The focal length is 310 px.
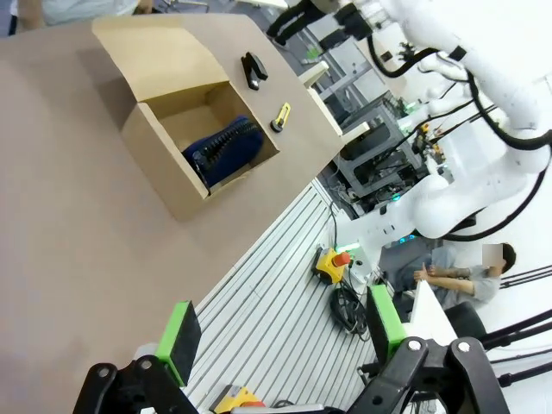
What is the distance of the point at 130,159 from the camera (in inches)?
18.60

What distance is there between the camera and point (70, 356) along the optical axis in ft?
0.979

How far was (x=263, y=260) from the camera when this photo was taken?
2.562 feet

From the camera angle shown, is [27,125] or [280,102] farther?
[280,102]

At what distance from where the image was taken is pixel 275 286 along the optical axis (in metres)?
0.774

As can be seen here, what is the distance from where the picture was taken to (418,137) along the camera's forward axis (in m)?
2.508

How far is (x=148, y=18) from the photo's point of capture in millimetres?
509

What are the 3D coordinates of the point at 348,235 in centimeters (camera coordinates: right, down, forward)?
(23.4, 7.5, 98.6)

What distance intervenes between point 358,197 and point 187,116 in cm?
230.2

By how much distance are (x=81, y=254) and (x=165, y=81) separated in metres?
0.307

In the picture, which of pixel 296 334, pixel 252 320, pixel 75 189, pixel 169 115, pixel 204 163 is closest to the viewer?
pixel 75 189

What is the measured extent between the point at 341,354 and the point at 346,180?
2.009 m

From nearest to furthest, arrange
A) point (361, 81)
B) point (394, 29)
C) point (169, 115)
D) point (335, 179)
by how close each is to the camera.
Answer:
point (169, 115), point (335, 179), point (394, 29), point (361, 81)

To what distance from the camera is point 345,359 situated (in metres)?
0.848

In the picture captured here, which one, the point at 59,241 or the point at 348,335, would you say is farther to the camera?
the point at 348,335

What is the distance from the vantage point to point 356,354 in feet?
2.916

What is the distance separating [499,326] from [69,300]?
293.1 centimetres

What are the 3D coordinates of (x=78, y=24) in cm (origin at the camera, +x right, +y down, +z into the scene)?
(-40.6, -38.6, 47.0)

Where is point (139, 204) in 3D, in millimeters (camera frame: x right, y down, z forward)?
(-213, -11, 456)

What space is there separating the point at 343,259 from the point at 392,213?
20.2 cm

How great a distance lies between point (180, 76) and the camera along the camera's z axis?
1.659 feet

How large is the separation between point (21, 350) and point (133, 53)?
47.6cm

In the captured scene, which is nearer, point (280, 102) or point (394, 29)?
point (280, 102)
